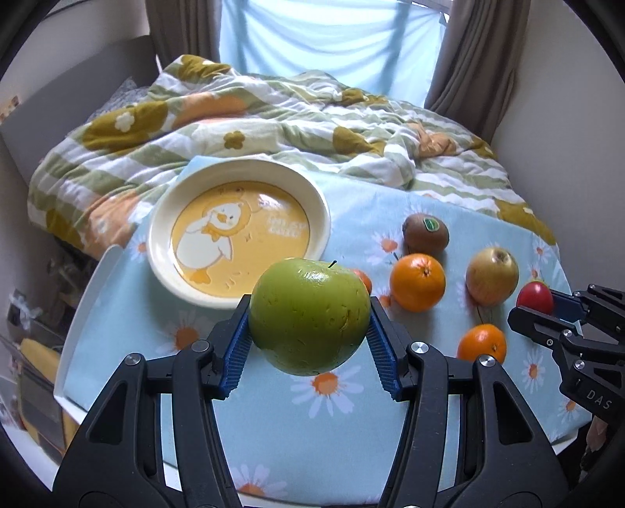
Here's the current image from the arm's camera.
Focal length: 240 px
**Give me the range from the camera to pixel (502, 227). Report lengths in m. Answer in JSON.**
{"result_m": 0.325}

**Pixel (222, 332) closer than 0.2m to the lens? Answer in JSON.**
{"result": true}

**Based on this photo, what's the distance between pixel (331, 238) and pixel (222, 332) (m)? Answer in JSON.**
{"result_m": 0.204}

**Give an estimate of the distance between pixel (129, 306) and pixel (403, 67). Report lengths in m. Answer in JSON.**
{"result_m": 1.602}

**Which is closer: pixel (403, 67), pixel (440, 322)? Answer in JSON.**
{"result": "pixel (440, 322)"}

